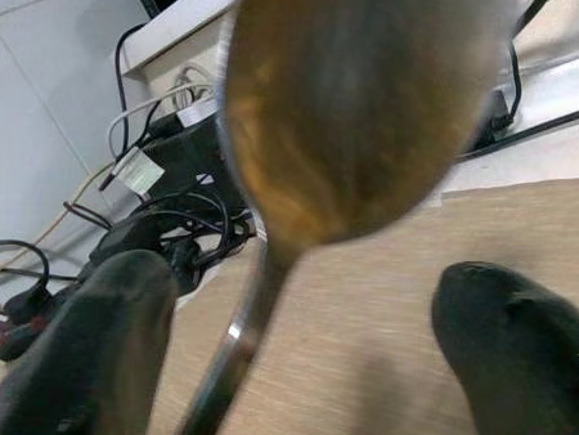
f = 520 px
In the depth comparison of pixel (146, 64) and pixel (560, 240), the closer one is pixel (560, 240).
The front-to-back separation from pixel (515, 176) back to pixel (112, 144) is 36.0 cm.
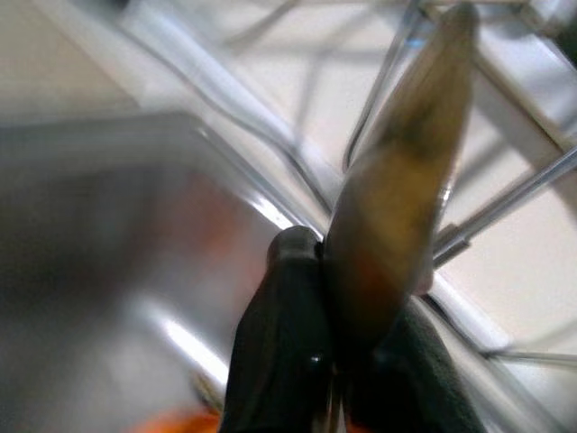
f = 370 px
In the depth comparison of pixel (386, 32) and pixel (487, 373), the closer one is pixel (386, 32).
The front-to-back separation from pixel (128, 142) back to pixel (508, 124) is 10.3 cm.
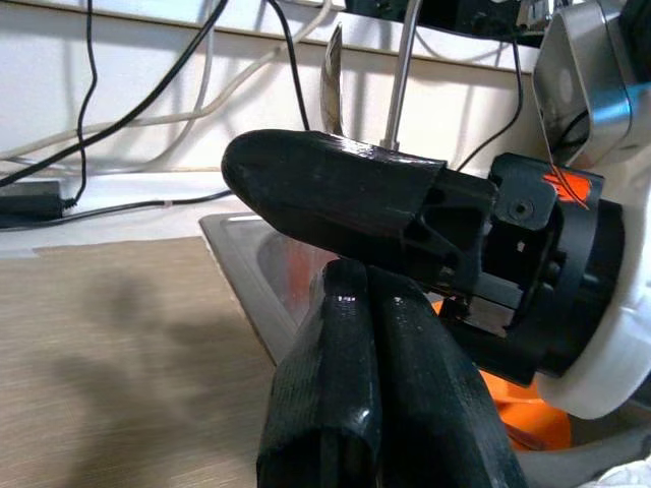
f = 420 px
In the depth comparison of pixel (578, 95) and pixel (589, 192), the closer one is pixel (589, 192).
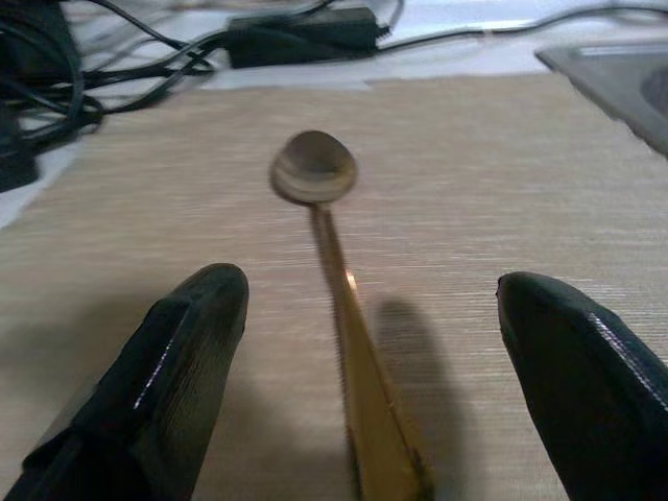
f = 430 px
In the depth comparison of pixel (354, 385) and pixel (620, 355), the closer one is pixel (620, 355).
